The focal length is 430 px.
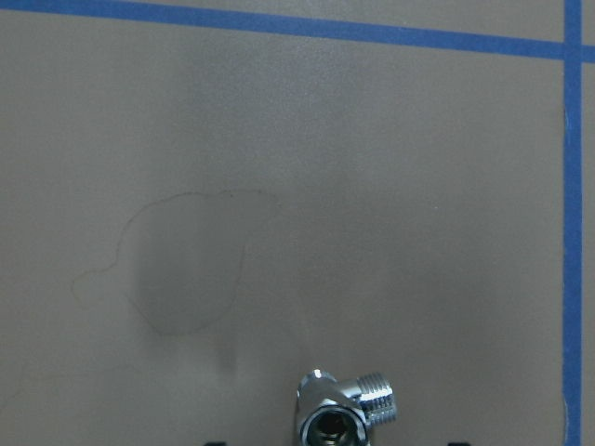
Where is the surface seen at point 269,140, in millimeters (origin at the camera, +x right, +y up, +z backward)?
(-15, 41, -219)

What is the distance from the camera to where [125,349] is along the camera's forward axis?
0.206 metres

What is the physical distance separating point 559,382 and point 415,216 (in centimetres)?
11.0

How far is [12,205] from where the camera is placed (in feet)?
0.688

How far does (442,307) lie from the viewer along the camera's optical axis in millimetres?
215

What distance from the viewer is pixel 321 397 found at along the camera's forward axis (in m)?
0.163

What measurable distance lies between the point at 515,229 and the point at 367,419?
4.86 inches

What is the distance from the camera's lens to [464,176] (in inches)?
8.77

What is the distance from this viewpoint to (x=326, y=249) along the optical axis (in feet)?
0.707

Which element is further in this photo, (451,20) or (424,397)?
(451,20)

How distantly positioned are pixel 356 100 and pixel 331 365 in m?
0.135

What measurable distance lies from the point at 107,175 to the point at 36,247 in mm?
48

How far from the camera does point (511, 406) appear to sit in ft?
0.696

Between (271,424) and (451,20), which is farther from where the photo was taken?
(451,20)

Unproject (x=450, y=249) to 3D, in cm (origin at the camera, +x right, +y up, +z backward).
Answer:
(7.8, -1.4, -21.8)

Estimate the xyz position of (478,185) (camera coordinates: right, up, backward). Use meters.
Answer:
(0.094, 0.019, -0.223)

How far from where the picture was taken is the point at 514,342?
21.5 centimetres

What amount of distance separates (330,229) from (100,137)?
0.125 metres

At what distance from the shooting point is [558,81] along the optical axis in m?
0.230
